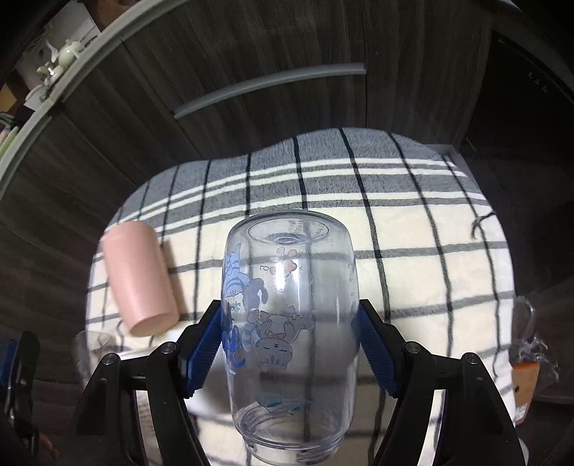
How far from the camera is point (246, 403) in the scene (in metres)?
0.073

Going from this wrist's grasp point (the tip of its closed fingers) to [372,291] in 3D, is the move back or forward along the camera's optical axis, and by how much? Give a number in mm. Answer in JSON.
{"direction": "forward", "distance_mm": 46}

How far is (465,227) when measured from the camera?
172 mm

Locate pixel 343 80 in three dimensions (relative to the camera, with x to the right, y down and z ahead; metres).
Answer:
(0.150, -0.468, 0.483)

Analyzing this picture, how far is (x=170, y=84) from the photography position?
43.6cm

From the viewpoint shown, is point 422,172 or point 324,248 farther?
point 422,172

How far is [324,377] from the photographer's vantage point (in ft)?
0.243

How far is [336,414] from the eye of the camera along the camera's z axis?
0.233ft

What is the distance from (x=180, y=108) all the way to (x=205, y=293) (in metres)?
0.624

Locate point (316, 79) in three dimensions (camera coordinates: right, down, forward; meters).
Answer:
(0.074, -0.464, 0.485)

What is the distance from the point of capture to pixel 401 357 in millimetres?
66

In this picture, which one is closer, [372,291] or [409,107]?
[372,291]

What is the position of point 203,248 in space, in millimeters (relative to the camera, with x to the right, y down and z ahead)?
(-94, 3, 228)

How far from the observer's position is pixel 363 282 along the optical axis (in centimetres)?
18.0

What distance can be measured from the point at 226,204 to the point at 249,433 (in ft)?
0.741

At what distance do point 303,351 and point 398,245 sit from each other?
0.149 meters

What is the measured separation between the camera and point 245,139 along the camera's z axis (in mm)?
683

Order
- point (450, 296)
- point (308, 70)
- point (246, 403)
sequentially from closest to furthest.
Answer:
1. point (246, 403)
2. point (450, 296)
3. point (308, 70)

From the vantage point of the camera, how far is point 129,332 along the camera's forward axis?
0.154 metres

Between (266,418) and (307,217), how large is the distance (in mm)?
87

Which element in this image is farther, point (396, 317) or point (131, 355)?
point (131, 355)

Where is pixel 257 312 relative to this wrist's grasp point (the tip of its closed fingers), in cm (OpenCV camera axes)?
(-1.3, -1.2, -5.1)

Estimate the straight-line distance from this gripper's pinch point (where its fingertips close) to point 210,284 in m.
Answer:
0.115

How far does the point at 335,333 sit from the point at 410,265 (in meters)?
0.130

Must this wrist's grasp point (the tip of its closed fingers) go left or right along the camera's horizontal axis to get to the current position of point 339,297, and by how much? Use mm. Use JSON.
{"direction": "right", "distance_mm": 19}

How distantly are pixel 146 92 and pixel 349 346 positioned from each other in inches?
30.11

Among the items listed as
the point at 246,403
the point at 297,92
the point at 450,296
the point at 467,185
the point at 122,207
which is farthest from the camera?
the point at 297,92
